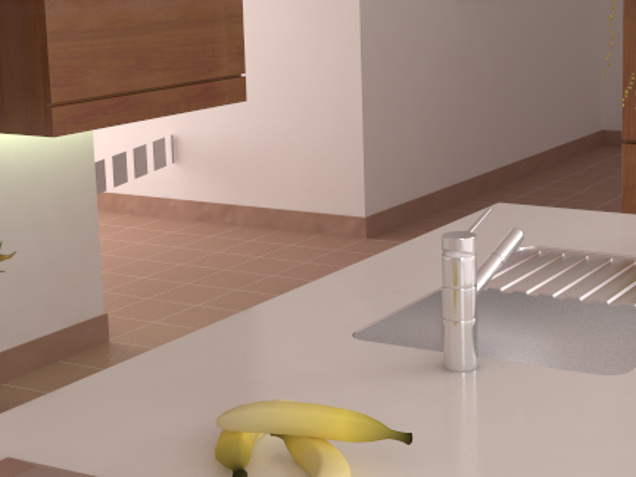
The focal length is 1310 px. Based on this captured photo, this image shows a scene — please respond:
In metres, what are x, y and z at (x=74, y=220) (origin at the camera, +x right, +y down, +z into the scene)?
(-0.79, -0.06, 4.40)

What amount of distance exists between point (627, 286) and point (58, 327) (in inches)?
107

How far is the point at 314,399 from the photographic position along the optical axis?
61.6 inches

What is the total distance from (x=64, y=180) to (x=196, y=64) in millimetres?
571

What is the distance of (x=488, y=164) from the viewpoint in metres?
6.97

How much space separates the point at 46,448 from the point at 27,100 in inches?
97.1

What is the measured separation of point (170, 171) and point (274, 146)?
65 centimetres

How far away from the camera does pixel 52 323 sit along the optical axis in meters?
4.36

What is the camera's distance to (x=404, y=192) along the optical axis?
6225 millimetres

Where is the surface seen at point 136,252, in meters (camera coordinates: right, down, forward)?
(-0.79, 0.06, 5.87)

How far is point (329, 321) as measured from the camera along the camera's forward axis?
6.16 feet

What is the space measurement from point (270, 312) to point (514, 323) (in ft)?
1.27

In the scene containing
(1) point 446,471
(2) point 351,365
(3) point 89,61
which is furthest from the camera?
(3) point 89,61

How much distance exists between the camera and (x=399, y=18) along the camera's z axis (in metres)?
6.04

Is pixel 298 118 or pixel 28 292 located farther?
pixel 298 118

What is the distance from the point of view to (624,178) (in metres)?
3.41

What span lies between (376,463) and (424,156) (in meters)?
5.05

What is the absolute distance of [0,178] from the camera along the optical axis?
4.12 meters

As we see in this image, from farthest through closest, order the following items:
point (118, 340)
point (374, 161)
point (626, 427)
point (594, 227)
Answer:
1. point (374, 161)
2. point (118, 340)
3. point (594, 227)
4. point (626, 427)

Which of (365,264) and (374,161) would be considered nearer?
(365,264)

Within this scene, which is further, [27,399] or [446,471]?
[27,399]

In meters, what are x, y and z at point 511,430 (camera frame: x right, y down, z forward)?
(0.21, 0.21, 1.44)

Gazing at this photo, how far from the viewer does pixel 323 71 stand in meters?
5.91
